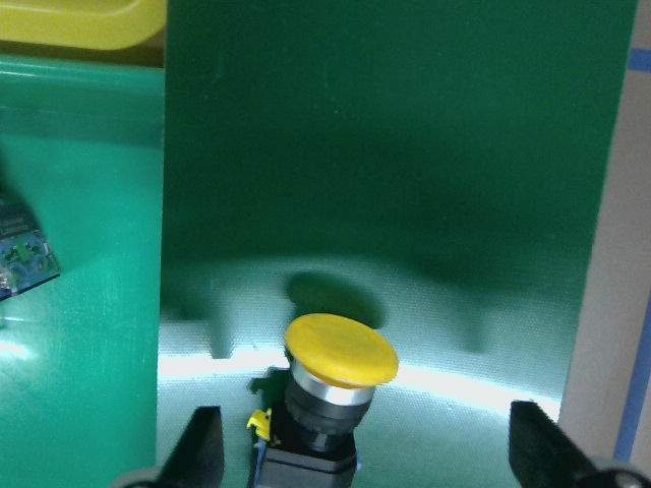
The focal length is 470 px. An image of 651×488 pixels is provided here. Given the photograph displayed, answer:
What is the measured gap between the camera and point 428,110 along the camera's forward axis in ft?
0.51

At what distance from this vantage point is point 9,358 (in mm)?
245

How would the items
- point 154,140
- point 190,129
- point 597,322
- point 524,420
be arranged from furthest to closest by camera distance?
point 597,322
point 154,140
point 190,129
point 524,420

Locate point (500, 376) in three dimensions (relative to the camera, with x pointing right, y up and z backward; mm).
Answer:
(63, -48, -171)

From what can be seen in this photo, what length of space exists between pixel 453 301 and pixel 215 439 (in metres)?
0.09

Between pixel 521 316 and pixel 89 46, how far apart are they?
0.20m

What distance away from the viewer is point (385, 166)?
0.16 meters

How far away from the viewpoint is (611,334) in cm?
24.5

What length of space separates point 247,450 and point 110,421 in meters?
0.11

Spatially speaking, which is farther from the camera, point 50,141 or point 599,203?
point 50,141

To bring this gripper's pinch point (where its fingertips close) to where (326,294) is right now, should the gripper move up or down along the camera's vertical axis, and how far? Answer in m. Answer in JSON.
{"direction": "up", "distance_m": 0.040}

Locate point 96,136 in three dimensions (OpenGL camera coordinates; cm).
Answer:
(-11.0, 5.1, -22.4)

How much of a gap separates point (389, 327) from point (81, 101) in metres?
0.17

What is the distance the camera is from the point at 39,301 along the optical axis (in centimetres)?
23.9

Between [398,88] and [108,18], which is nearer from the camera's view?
[398,88]

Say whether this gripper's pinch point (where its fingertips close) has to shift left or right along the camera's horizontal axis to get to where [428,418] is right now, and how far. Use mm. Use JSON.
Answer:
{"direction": "right", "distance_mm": 26}

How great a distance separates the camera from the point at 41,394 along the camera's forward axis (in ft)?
0.82

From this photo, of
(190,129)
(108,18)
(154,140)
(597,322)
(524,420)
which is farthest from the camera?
(597,322)

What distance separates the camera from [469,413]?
0.571 feet

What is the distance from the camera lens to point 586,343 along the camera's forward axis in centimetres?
24.6

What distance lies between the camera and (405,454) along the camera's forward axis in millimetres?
178

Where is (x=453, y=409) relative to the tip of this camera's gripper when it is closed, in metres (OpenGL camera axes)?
(0.034, -0.003, -0.014)

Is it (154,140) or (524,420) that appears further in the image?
(154,140)

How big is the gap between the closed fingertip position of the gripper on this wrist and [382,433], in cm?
2.3

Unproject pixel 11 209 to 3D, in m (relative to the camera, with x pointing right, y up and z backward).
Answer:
(-0.145, 0.016, -0.217)

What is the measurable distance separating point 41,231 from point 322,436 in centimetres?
17.2

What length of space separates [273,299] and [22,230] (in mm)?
134
